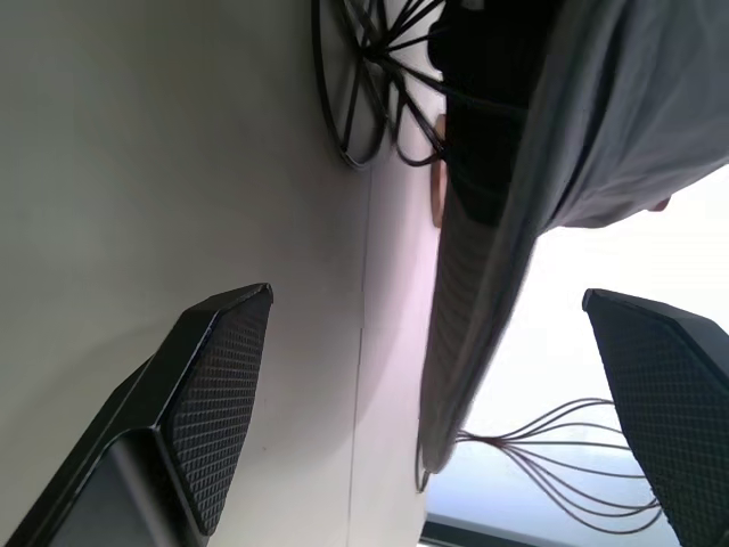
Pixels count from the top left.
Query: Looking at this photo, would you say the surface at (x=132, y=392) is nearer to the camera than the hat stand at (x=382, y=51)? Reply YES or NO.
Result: YES.
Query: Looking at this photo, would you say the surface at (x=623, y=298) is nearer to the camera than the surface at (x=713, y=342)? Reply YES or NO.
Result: NO.
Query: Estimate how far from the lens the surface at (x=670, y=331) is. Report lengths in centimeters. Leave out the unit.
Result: 7.3
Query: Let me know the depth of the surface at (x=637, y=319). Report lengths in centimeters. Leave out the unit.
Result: 8.3
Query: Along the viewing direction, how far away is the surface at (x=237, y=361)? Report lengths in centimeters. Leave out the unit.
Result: 8.1
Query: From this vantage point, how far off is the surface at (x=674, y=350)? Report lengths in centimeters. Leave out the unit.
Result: 7.2
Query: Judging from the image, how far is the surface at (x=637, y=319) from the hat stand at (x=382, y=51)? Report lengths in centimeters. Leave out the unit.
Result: 19.3
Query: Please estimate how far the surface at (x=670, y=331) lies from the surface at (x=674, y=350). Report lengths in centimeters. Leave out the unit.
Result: 0.3
